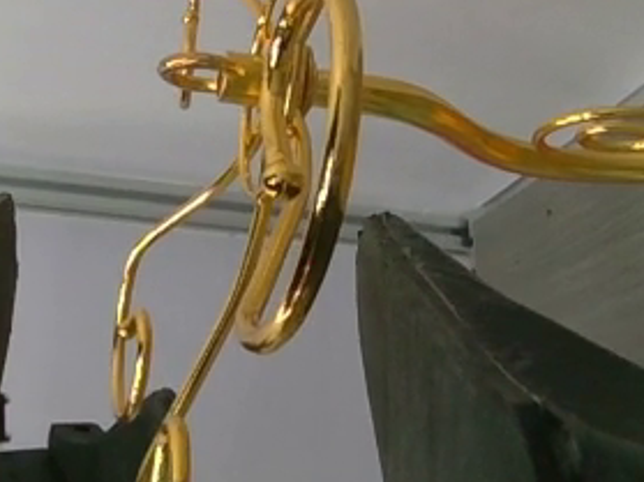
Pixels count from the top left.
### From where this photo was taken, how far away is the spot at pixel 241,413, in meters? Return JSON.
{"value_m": 0.849}

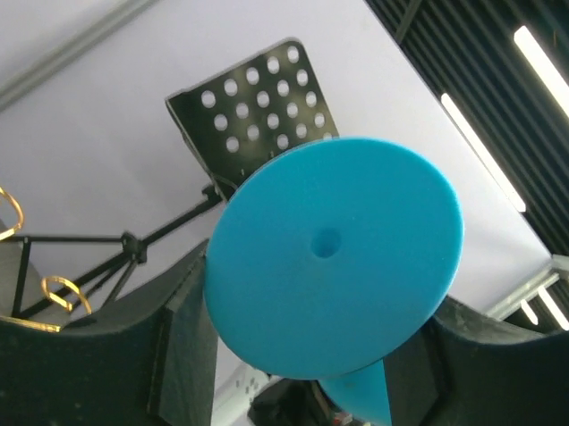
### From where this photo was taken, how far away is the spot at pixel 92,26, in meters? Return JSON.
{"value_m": 0.868}

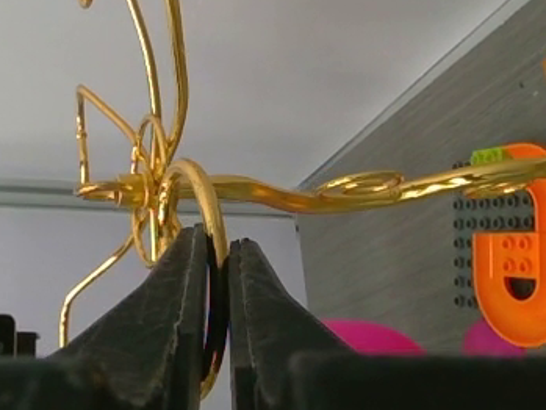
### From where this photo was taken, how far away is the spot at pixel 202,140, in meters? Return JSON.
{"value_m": 0.766}

